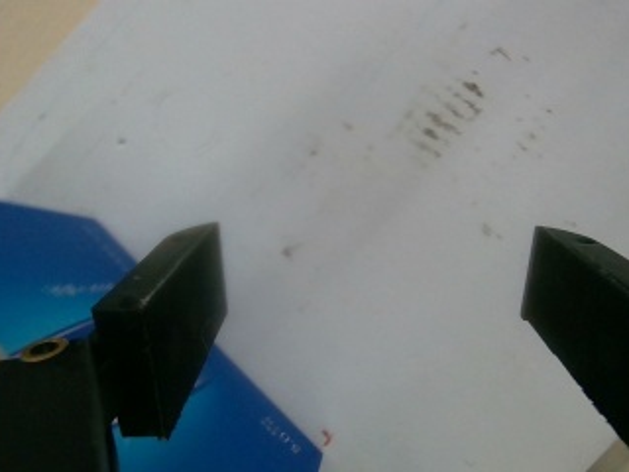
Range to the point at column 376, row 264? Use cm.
I'd estimate 30.5 centimetres.

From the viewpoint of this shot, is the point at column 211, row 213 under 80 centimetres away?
Yes

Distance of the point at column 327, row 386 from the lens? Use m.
0.304 metres from the camera.

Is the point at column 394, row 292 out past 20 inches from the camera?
No

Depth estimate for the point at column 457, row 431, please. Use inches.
That's 11.6 inches.

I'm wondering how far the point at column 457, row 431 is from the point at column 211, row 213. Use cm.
23.6 centimetres or so.

